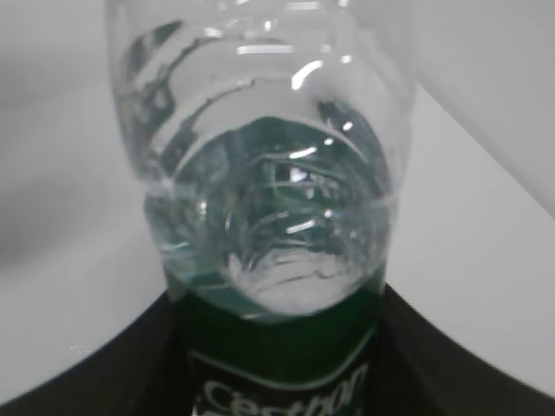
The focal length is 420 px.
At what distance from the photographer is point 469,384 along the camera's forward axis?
66mm

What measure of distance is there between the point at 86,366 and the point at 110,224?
0.200 metres

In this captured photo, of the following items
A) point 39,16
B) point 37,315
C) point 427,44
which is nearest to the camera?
point 37,315

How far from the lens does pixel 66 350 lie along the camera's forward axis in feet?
0.705

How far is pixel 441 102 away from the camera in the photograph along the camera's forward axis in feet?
1.675

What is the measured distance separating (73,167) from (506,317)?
372 mm

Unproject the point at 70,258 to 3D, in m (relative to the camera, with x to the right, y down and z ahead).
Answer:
(-0.116, 0.037, 0.238)

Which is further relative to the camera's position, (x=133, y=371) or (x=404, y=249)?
(x=404, y=249)

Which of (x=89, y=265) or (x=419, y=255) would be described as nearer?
(x=89, y=265)

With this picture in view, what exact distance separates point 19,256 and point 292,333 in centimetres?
20.8

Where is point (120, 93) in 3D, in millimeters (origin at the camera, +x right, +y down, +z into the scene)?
(-115, -72, 309)

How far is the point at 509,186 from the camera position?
497 millimetres

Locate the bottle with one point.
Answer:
(261, 173)

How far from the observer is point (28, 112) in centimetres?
27.3

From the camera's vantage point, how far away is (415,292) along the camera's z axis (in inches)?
13.67

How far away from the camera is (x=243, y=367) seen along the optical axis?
7.6 cm

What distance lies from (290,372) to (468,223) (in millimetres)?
399

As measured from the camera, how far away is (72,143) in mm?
275
